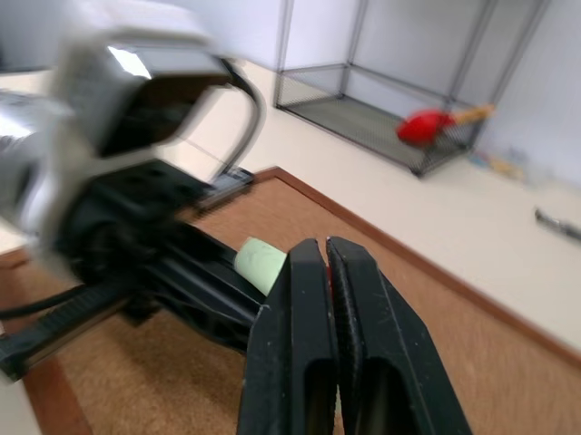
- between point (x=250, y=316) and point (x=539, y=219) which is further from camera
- Point (x=539, y=219).
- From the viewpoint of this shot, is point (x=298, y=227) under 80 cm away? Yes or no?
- Yes.
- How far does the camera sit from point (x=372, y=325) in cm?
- 6.4 cm.
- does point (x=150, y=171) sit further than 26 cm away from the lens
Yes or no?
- No.
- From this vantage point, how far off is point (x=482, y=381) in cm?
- 22.8 cm.
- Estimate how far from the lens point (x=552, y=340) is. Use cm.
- 26.2 cm.
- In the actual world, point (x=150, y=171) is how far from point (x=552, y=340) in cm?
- 29.9 cm.
